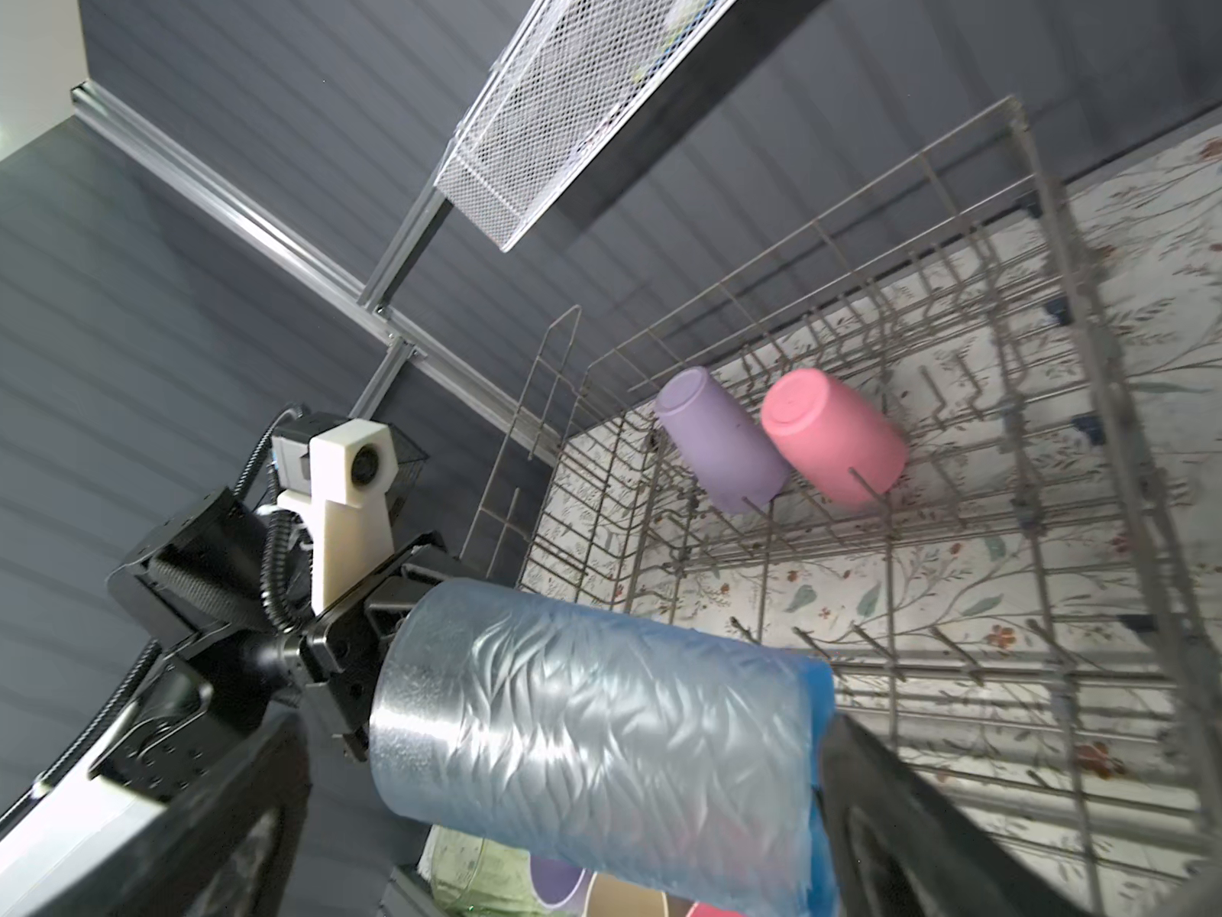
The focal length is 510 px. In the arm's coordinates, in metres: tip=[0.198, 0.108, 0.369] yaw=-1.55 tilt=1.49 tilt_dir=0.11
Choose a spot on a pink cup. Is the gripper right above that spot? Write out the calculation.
Pink cup: at (836, 449)
Where the gripper would land: (789, 855)
Gap right in the image ≈ 0.050 m
Gap up in the image ≈ 0.272 m
Image right, in the arm's axes = (cos(yaw), sin(yaw)) = (cos(-1.55), sin(-1.55)) = (0.021, -1.000)
Image up, in the arm's axes = (-sin(yaw), cos(yaw)) = (1.000, 0.021)
Move = gap right × image right + gap up × image up = 0.050 × (0.021, -1.000) + 0.272 × (1.000, 0.021) = (0.273, -0.044) m
Target = tip + move = (0.198, 0.108) + (0.273, -0.044) = (0.471, 0.064) m
Length of the move = √(0.273² + (-0.044)²) = 0.277 m
Lined up (within 0.02 m)? 0.277 ≥ 0.02, so no
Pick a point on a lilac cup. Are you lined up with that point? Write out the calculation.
Lilac cup: at (722, 440)
Where the gripper would land: (789, 855)
Gap right in the image ≈ -0.021 m
Gap up in the image ≈ 0.346 m
Image right, in the arm's axes = (cos(yaw), sin(yaw)) = (cos(-1.55), sin(-1.55)) = (0.021, -1.000)
Image up, in the arm's axes = (-sin(yaw), cos(yaw)) = (1.000, 0.021)
Move = gap right × image right + gap up × image up = -0.021 × (0.021, -1.000) + 0.346 × (1.000, 0.021) = (0.346, 0.028) m
Target = tip + move = (0.198, 0.108) + (0.346, 0.028) = (0.544, 0.136) m
Length of the move = √(0.346² + 0.028²) = 0.347 m
Lined up (within 0.02 m)? 0.347 ≥ 0.02, so no
